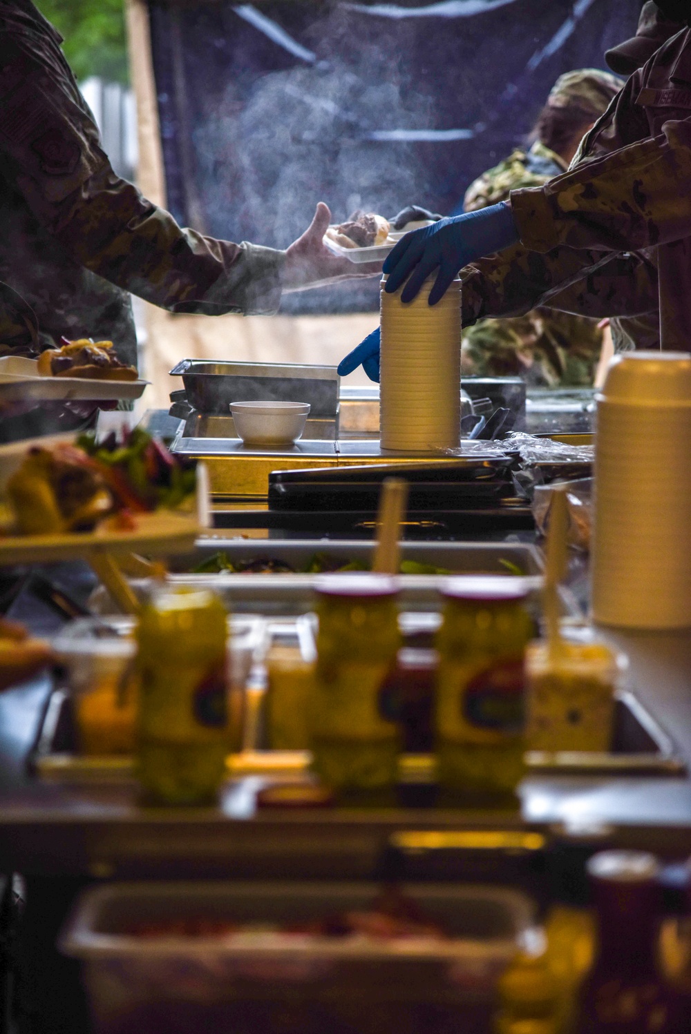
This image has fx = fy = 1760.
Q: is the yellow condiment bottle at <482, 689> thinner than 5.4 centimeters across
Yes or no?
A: no
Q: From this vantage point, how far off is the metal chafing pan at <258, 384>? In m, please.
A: 2.776
